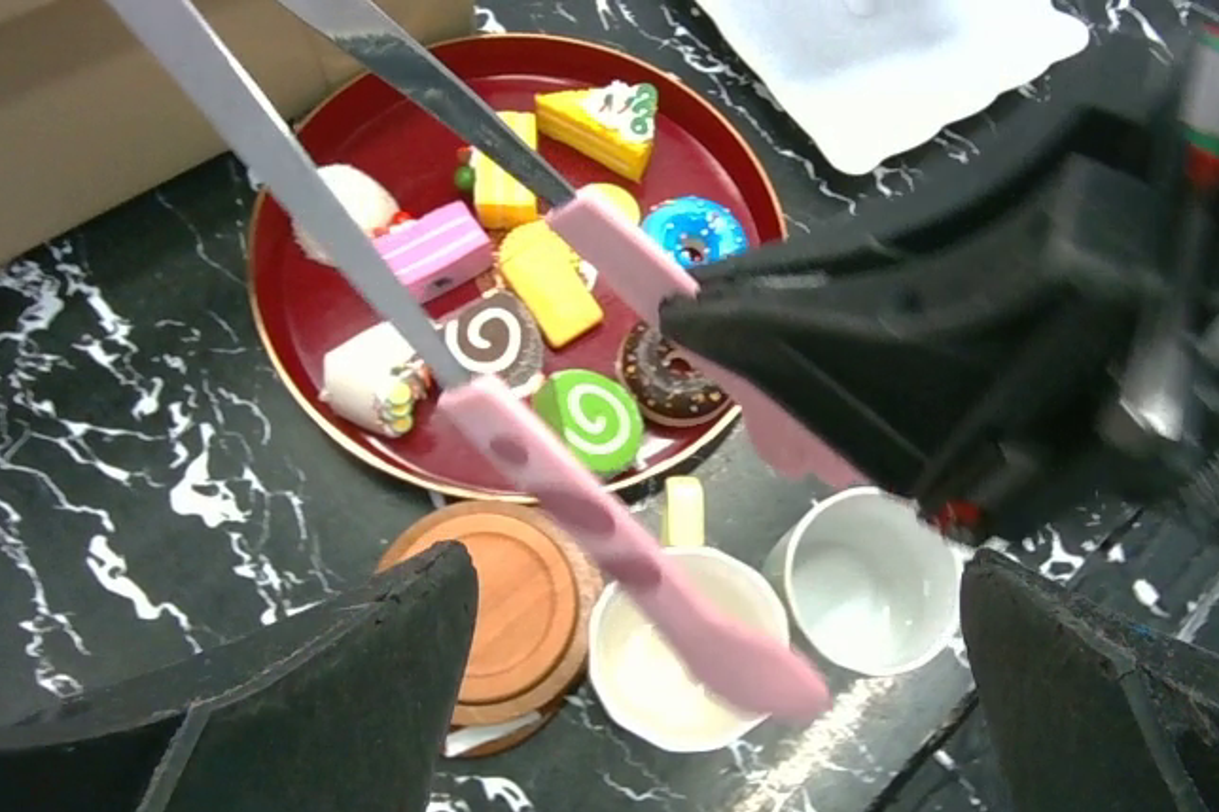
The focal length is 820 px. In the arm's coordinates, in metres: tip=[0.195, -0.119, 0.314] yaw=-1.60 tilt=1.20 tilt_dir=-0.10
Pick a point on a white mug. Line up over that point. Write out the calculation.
White mug: at (862, 566)
Where the gripper would land: (683, 593)
Offset right in the picture ≈ 0.118 m
Offset up in the picture ≈ 0.048 m
Picture right, in the arm's axes = (cos(yaw), sin(yaw)) = (cos(-1.60), sin(-1.60)) = (-0.029, -1.000)
Picture up, in the arm's axes = (-sin(yaw), cos(yaw)) = (1.000, -0.029)
Move = offset right × picture right + offset up × picture up = 0.118 × (-0.029, -1.000) + 0.048 × (1.000, -0.029) = (0.045, -0.119) m
Goal = tip + move = (0.195, -0.119) + (0.045, -0.119) = (0.240, -0.238) m
Distance to move = √(0.045² + (-0.119)²) = 0.127 m
Lined up to begin with (within 0.02 m)? 0.127 ≥ 0.02, so no
